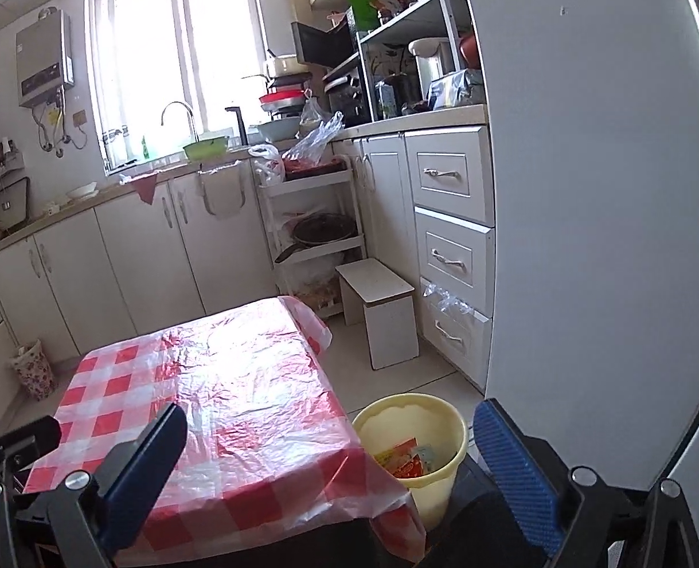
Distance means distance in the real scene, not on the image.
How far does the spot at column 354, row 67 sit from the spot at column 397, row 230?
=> 0.92 m
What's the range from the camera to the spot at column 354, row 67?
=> 1.47 m
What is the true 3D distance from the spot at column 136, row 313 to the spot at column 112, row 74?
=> 1.50 m
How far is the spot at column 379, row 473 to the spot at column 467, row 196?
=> 0.63 m
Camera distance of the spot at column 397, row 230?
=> 1.18 m
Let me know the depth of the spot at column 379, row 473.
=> 0.35 m
